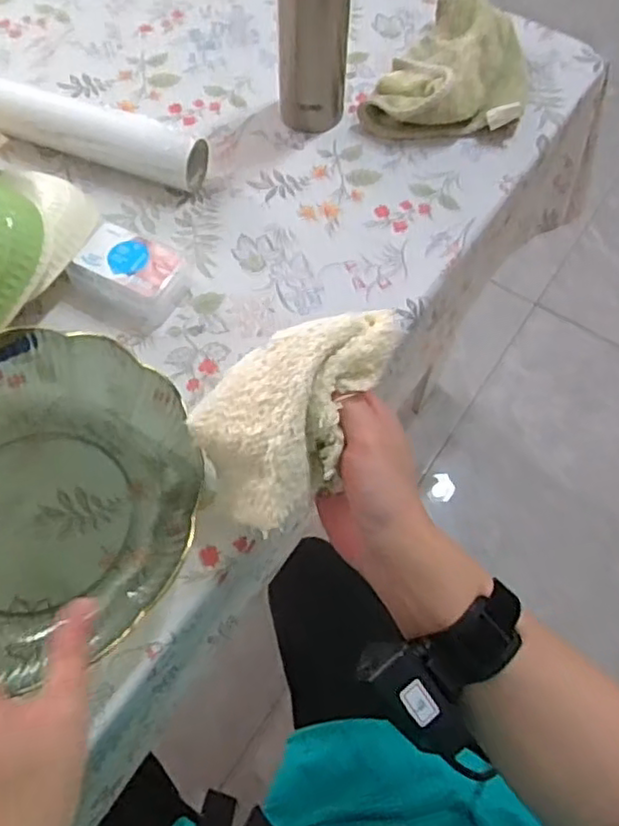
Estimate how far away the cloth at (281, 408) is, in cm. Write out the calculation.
Endpoints: (214, 474), (401, 332)
Real span ≈ 14.5 cm
Apparent span = √((401 − 214)² + (474 − 332)²) = 235 px
Focal length ≈ 660 px
Distance from the camera = focal length × real span ÷ apparent span = 660 × 14.5 ÷ 235 = 40.7 cm
